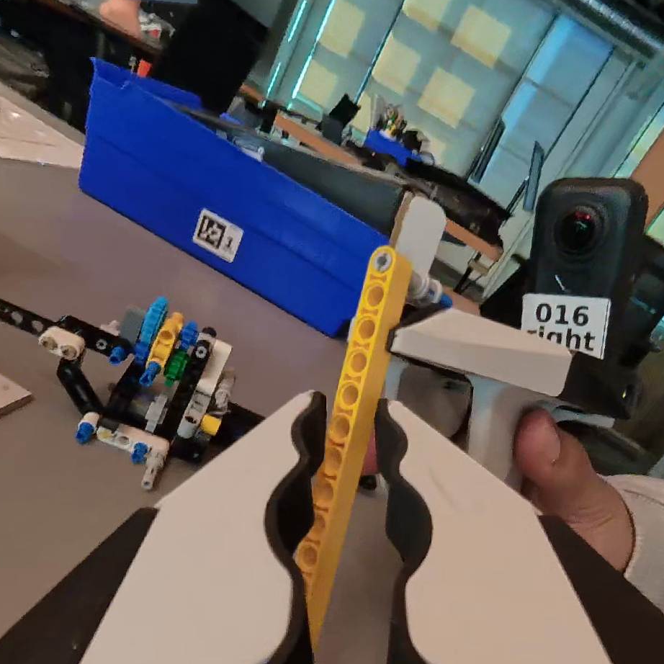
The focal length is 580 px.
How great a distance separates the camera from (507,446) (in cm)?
18.5

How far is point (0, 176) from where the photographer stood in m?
0.502

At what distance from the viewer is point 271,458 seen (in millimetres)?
104

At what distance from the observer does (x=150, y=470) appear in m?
0.247

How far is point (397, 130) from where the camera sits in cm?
271.3

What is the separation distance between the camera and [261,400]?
1.215 feet

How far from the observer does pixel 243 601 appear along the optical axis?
0.073 meters
